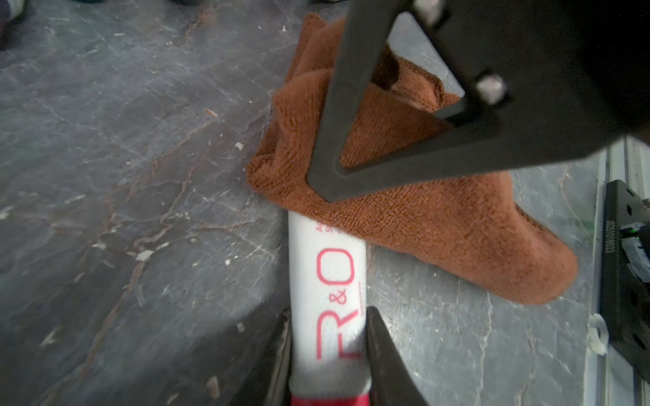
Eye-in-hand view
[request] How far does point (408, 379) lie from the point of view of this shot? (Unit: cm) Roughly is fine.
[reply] 6
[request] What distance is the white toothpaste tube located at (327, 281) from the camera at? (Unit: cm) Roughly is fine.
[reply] 9
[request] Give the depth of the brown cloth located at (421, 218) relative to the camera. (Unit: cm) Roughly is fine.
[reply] 9
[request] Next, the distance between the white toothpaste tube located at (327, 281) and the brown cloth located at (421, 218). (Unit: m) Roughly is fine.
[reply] 0.04
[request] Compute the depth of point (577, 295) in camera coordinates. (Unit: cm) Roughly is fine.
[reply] 17
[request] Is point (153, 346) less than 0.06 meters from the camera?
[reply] No
